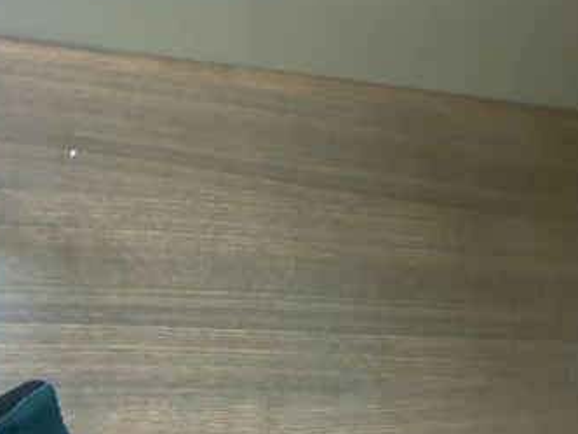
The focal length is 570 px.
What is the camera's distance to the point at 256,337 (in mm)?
384

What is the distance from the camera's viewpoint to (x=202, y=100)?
1.565 feet

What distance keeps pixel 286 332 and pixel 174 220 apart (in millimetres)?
113

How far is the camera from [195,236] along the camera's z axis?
0.411 meters

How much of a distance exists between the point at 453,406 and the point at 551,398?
8.5 cm

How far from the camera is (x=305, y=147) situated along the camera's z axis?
0.478 metres

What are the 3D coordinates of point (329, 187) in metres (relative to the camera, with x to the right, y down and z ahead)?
(0.035, -0.024, 0.463)

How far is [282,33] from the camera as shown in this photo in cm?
47.7

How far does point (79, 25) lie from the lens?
1.489 ft

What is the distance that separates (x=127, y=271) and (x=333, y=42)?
10.19 inches

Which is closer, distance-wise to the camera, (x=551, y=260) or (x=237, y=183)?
(x=237, y=183)

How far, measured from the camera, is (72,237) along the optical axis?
388mm

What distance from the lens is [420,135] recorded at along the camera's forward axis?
0.520 m

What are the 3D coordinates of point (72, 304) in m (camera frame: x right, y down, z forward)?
(-0.135, 0.054, 0.367)

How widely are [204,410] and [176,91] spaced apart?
25.7 cm

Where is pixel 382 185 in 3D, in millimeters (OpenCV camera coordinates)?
(80, -27, 478)

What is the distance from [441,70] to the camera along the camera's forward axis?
0.530m

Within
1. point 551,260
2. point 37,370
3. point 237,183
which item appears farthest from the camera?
point 551,260

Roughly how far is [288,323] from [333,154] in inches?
6.26

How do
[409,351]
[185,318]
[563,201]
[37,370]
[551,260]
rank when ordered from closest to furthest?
1. [37,370]
2. [185,318]
3. [409,351]
4. [551,260]
5. [563,201]

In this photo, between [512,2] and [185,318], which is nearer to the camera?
[185,318]

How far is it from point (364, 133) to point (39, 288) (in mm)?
289

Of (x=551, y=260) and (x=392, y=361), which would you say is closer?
(x=392, y=361)
